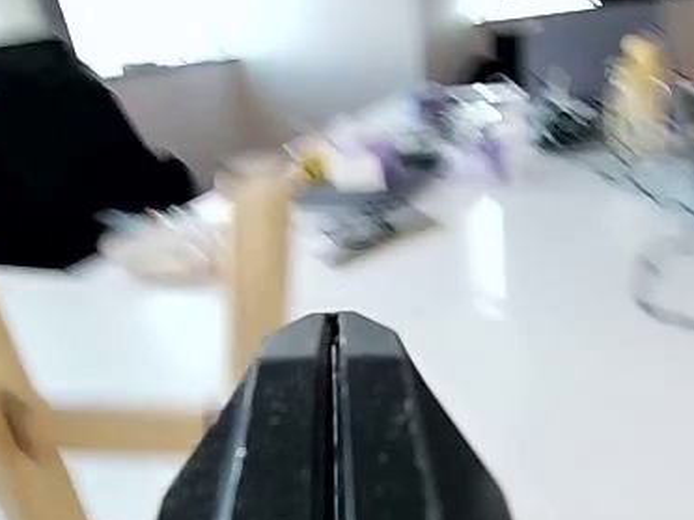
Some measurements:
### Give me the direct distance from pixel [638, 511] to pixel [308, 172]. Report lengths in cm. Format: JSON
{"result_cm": 87}

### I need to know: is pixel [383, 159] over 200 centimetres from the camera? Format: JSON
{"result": false}

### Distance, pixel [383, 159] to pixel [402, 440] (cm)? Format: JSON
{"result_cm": 94}

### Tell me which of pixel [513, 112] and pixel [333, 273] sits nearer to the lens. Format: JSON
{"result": "pixel [333, 273]"}

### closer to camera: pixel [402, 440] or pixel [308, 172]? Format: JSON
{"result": "pixel [402, 440]"}

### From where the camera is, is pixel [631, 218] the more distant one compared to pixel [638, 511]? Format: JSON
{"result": true}

